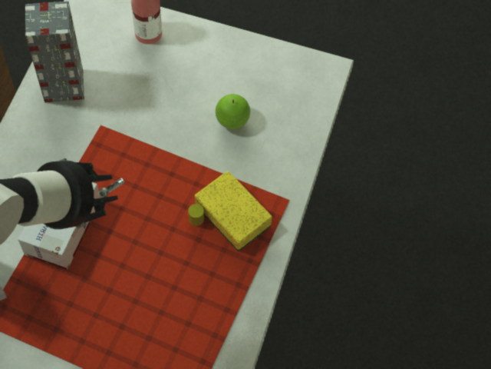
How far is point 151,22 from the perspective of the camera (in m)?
1.669

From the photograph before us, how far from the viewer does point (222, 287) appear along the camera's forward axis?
4.938 ft

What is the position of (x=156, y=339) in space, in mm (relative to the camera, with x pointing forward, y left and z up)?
(1463, 136, -235)

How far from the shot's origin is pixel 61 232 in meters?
1.477

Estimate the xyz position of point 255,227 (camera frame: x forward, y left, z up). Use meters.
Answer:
(1.518, -0.016, -0.067)

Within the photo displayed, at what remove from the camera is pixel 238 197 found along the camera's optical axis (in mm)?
1542

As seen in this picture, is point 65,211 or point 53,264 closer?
point 65,211

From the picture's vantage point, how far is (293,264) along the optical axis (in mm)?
2449

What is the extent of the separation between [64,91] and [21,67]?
113.4 centimetres

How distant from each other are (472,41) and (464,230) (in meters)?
0.609

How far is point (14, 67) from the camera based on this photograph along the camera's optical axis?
8.879 feet

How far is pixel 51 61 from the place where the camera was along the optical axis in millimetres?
1554

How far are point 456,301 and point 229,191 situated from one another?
1068 millimetres

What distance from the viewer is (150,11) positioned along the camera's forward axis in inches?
64.70

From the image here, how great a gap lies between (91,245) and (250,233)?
0.254m

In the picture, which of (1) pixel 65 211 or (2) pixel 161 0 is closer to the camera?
(1) pixel 65 211

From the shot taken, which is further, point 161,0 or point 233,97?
point 161,0

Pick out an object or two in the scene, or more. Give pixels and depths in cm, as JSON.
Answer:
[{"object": "cylinder", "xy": [196, 214], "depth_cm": 152.9}, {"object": "sponge", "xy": [233, 211], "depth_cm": 153.0}]
